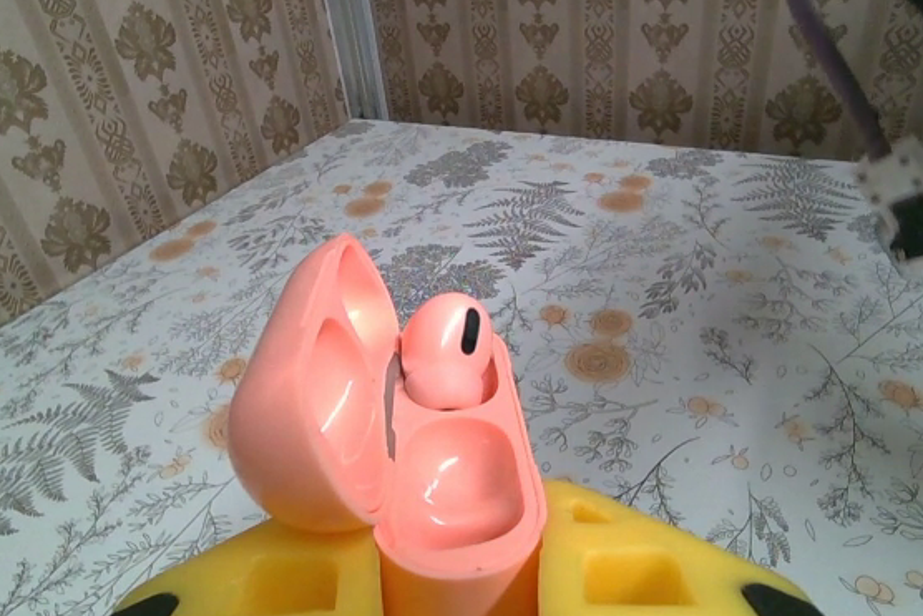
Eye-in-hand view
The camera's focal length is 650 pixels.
Input: Imagine someone sliding the lid over to the charging case at pixel [459, 545]. Right or left, in the image?
Output: right
Input: Is the lid supposed to come closer to the camera or go farther from the camera to get to the seated earbud?
Output: farther
Input: the move from the charging case at pixel [459, 545] to the seated earbud at pixel [444, 351] in camera left/right, up/down, forward/back?
Output: 0.2 cm to the left, 2.2 cm up, 2.1 cm forward
Input: Which direction on screen, down or up, brings the lid to the charging case at pixel [459, 545]?
Output: down
